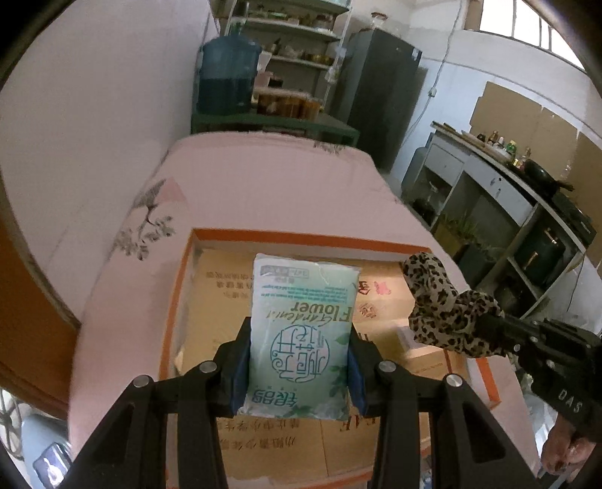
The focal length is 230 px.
Q: How wide should I open the fingers to get around the tissue pack?
A: Somewhere near 4.2 cm.
Q: I want to know how far the tissue pack is from the camera.
A: Looks like 9.3 cm.
